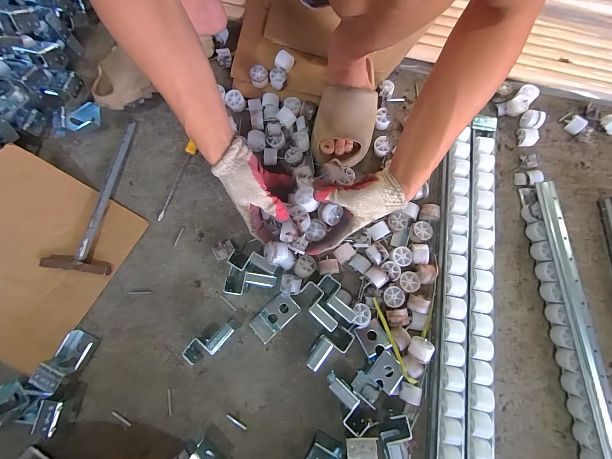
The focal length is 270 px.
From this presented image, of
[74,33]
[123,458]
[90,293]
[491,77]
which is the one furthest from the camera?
[74,33]

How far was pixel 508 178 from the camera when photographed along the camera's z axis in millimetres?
533

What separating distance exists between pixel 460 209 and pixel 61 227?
0.707m

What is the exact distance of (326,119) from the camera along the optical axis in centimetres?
48.0

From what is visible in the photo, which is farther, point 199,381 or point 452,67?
point 199,381

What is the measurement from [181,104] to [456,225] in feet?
1.524

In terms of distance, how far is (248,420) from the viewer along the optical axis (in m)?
0.426

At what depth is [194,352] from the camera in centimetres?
44.7

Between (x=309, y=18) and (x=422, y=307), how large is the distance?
0.625 m

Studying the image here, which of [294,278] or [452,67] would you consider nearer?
[452,67]

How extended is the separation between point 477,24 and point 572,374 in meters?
0.527

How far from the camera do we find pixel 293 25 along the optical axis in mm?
570

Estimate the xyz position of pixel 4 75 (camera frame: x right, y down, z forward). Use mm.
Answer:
(-529, -270, 468)

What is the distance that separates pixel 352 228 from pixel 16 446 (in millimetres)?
638

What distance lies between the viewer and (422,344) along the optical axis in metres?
0.419

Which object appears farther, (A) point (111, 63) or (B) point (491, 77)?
(A) point (111, 63)

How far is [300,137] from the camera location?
1.657 ft

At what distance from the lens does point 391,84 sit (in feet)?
1.788

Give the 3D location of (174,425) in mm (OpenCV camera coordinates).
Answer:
(-210, 313, 426)

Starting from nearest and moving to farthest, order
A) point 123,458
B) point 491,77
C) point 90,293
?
point 491,77 < point 123,458 < point 90,293

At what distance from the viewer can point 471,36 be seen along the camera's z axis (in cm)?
28.7

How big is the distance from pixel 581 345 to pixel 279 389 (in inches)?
19.16

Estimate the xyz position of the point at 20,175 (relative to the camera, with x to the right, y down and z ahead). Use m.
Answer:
(-0.482, -0.091, 0.449)
